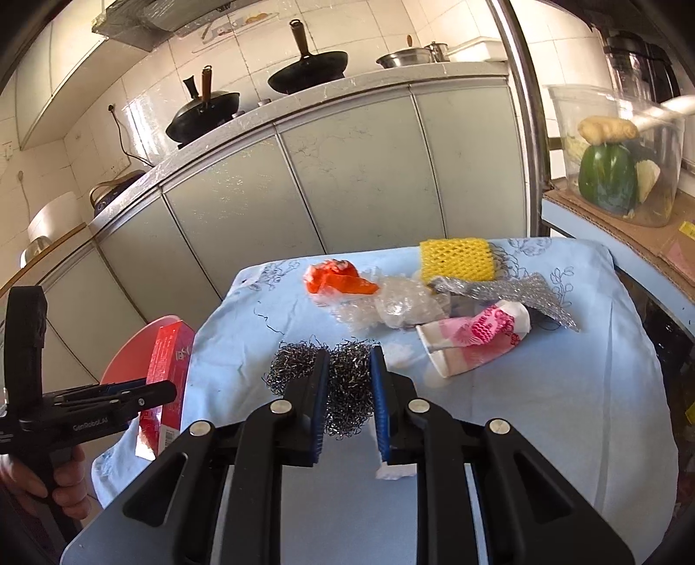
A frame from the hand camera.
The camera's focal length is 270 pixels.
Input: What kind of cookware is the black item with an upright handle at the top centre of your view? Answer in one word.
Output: Pan
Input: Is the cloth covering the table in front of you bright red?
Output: No, it's light blue.
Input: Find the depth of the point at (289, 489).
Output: 5.8 inches
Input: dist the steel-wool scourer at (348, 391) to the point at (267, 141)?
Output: 27.6 inches
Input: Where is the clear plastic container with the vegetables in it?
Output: It is on the shelf to the right of the cloth-covered table.
